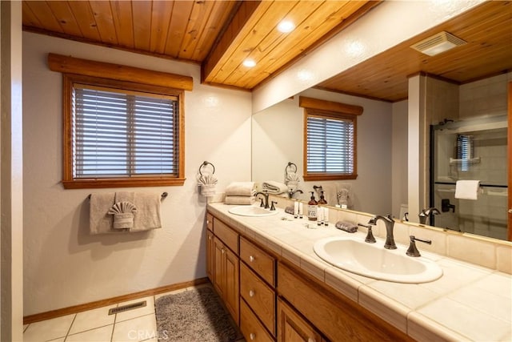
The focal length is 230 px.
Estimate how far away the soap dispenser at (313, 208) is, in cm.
163.4
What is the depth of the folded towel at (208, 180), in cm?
235.7
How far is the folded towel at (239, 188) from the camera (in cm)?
233.6
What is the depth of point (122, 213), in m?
1.948
